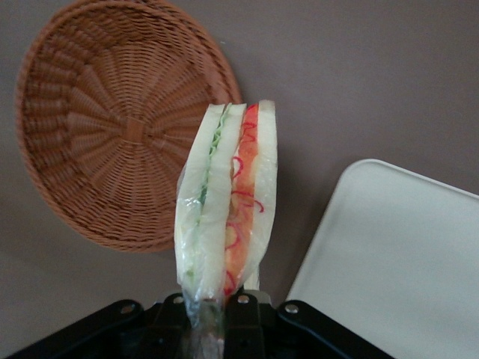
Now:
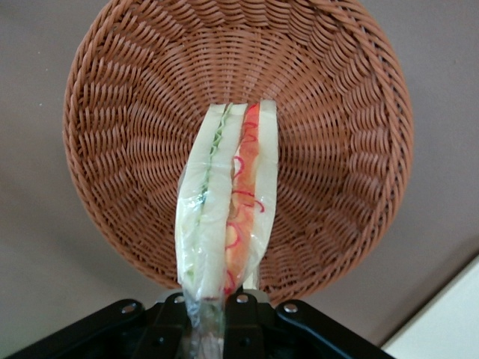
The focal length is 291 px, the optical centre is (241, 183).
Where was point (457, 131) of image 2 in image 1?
[294, 82]
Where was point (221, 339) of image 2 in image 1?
moved
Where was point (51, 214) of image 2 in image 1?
[26, 215]
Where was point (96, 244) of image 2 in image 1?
[62, 233]
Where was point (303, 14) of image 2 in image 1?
[152, 23]
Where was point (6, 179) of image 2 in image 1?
out of view
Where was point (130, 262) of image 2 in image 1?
[75, 229]
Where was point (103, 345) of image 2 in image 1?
on the gripper
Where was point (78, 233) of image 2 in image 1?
[48, 227]
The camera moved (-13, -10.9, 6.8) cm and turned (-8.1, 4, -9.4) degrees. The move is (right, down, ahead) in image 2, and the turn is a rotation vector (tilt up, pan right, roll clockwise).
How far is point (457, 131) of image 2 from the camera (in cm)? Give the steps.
Match in image 1: (294, 82)
Lens distortion: small
Corrected for the turn = (294, 82) rotated by (8.1, -4, 9.4) degrees = (296, 44)
Parallax in x = 296 - 457 = -161 px
Pixels from centre = 296 - 241 = 55 px
Depth = (focal length * move right - pixels from centre * move ahead) / parallax = (291 * (-13) - 55 * 6.8) / (-161) = (-3783 - 374) / (-161) = -4157 / (-161) = 25.8 cm
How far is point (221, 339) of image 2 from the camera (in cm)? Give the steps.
Match in image 1: it moved, so can't triangulate
Depth ≈ 11.7 cm
